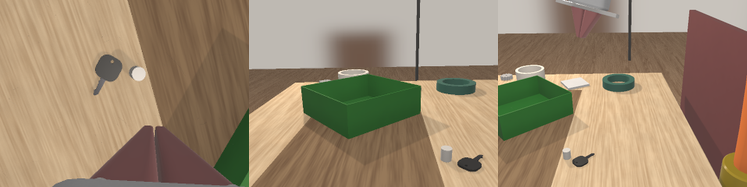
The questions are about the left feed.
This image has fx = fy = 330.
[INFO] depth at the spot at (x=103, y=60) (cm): 37.1
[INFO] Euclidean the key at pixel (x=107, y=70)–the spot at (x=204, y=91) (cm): 12.2
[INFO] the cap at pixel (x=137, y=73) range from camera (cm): 36.4
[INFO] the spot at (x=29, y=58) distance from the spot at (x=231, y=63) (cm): 23.9
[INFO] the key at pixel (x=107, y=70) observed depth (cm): 37.3
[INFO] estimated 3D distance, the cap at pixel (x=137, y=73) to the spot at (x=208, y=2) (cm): 12.1
